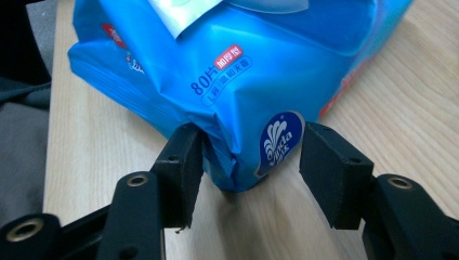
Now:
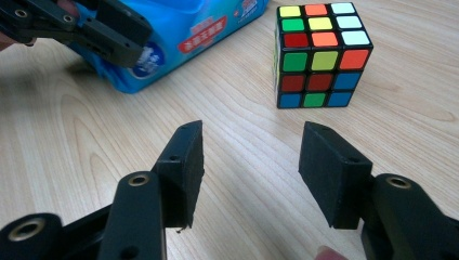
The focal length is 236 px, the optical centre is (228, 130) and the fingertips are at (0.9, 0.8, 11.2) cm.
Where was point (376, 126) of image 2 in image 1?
out of view
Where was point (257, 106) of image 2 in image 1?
[441, 99]
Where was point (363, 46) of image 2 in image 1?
out of view
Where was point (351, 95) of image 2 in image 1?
out of view
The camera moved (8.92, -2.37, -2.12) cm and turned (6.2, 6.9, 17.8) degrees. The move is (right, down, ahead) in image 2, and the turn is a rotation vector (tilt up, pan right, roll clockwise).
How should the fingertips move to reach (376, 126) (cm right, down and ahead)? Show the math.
In image 1: out of view, so can't triangulate
Estimated depth: about 17.1 cm
Right of the camera = (x - centre x) * depth / focal length = (376 - 228) * 17.1 / 236 = 10.7 cm
Down from the camera = (y - centre y) * depth / focal length = (126 - 130) * 17.1 / 236 = -0.3 cm
Offset = (right, down, depth) - fingertips = (10.7, -0.3, 17.1) - (0.9, 0.8, 11.2) = (9.8, -1.1, 5.9) cm
Between the fingers? no
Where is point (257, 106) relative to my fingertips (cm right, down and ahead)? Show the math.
In image 1: (441, 99)
Lens distortion: small
Without the rotation = (441, 99) rotated by (-6.2, -6.9, -17.8) degrees = (378, 73)
Parallax in x = 378 - 257 = 121 px
Pixels from centre = 378 - 228 = 150 px
Depth = (focal length * move right - pixels from centre * move ahead) / parallax = (236 * 8.92 - 150 * (-2.12)) / 121 = (2105.12 - (-318)) / 121 = 2423.12 / 121 = 20.0 cm
Right of the camera = (x - centre x) * depth / focal length = (257 - 228) * 20.0 / 236 = 2.5 cm
Down from the camera = (y - centre y) * depth / focal length = (106 - 130) * 20.0 / 236 = -2.0 cm
Offset = (right, down, depth) - fingertips = (2.5, -2.0, 20.0) - (0.9, 0.8, 11.2) = (1.6, -2.8, 8.8) cm
Between the fingers? no
